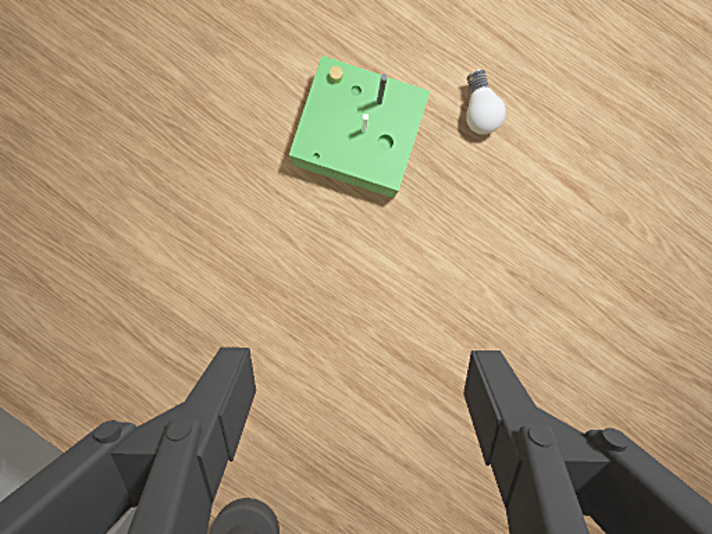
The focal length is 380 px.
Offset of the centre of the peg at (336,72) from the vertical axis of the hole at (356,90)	1.2 inches
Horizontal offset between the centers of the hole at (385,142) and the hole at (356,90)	3.0 inches
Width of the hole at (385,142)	0.8 inches
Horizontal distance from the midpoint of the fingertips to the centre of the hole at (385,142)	8.1 inches
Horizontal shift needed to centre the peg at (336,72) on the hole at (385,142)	4.1 inches
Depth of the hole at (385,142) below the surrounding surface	0.4 inches
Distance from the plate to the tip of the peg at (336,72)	0.5 inches
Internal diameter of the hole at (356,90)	0.5 inches
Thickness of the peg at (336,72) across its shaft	0.6 inches
